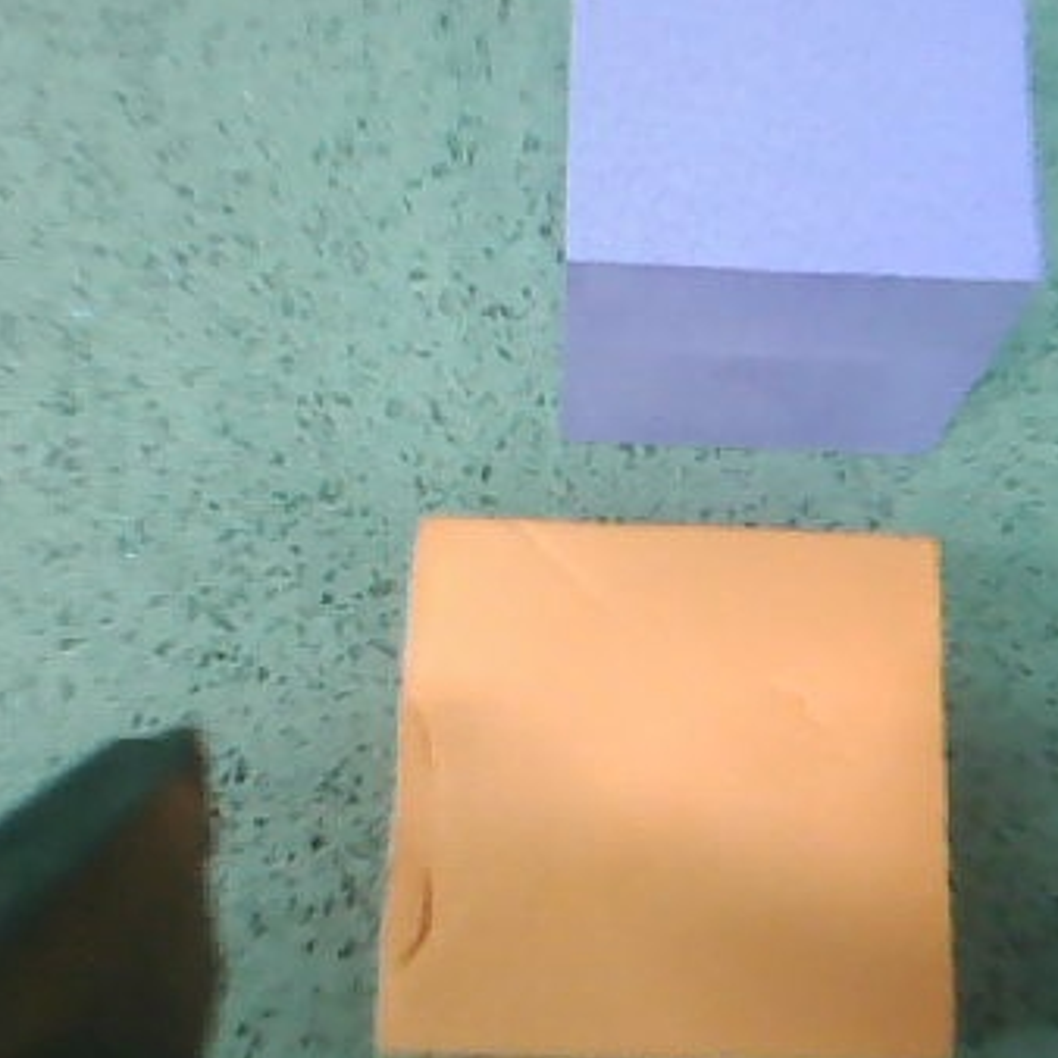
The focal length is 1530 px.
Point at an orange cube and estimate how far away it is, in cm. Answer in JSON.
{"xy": [674, 821], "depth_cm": 17.0}
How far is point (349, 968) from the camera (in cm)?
21.8
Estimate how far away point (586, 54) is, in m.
0.20
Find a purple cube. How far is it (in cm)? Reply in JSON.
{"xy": [806, 258], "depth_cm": 19.5}
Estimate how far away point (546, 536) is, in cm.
18.2
